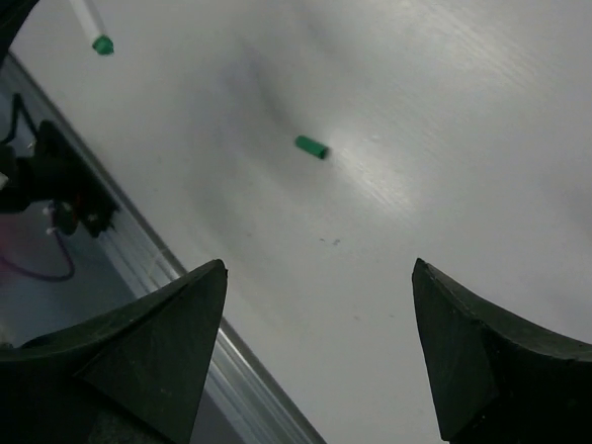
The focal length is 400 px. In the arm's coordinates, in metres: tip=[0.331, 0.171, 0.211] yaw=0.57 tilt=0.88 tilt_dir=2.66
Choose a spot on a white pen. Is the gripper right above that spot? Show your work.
White pen: pixel (86, 12)
Spot straight below the gripper: (455, 214)
Gap right in the image ≈ -0.184 m
Gap up in the image ≈ 0.132 m
Image right, in the arm's axes = (cos(yaw), sin(yaw)) = (cos(0.57), sin(0.57)) = (0.842, 0.540)
Image up, in the arm's axes = (-sin(yaw), cos(yaw)) = (-0.540, 0.842)
Move = gap right × image right + gap up × image up = -0.184 × (0.842, 0.540) + 0.132 × (-0.540, 0.842) = (-0.226, 0.012) m
Target = tip + move = (0.331, 0.171) + (-0.226, 0.012) = (0.105, 0.183) m
Distance to move = √((-0.226)² + 0.012²) = 0.226 m
Lined up (within 0.02 m)? 0.226 ≥ 0.02, so no
